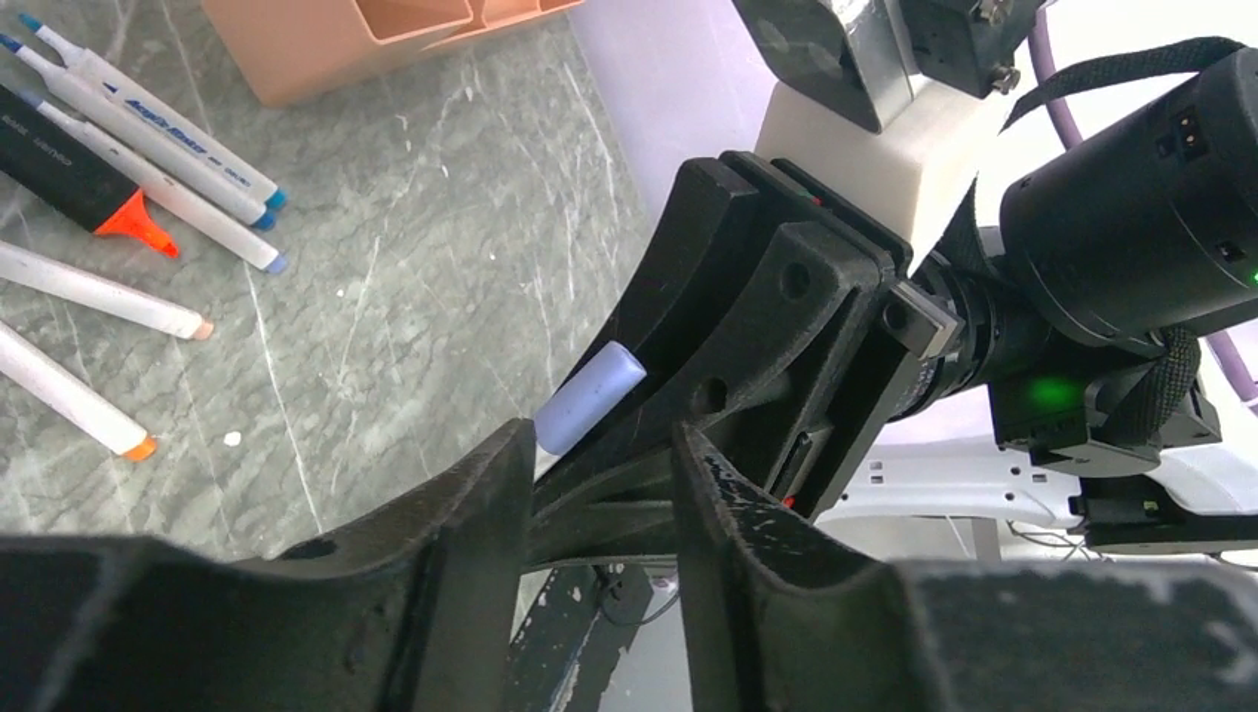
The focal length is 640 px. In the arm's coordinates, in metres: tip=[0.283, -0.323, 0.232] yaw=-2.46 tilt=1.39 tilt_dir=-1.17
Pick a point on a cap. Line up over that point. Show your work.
Cap: pixel (589, 398)
Going straight down, the gripper lands at: (156, 497)
Offset right in the picture ≈ 0.007 m
Offset up in the picture ≈ 0.012 m
Picture right, in the arm's axes = (cos(yaw), sin(yaw)) = (cos(-2.46), sin(-2.46)) = (-0.777, -0.630)
Picture up, in the arm's axes = (-sin(yaw), cos(yaw)) = (0.630, -0.777)
Move = offset right · picture right + offset up · picture up = 0.007 · (-0.777, -0.630) + 0.012 · (0.630, -0.777) = (0.002, -0.014) m
New position = tip + move = (0.283, -0.323) + (0.002, -0.014) = (0.285, -0.337) m
Distance to move = √(0.002² + (-0.014)²) = 0.014 m
Lined up already (within 0.02 m)? 0.014 < 0.02, so yes
